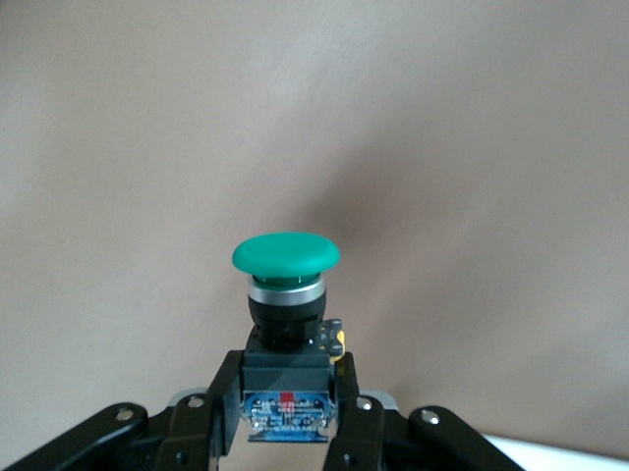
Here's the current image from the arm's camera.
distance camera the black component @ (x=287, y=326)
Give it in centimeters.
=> 13.3 centimeters
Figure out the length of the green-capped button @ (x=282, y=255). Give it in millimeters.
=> 38 millimeters
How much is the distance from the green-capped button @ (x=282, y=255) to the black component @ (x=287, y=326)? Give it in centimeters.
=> 2.5 centimeters
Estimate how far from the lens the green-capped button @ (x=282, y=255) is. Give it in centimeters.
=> 13.2 centimeters
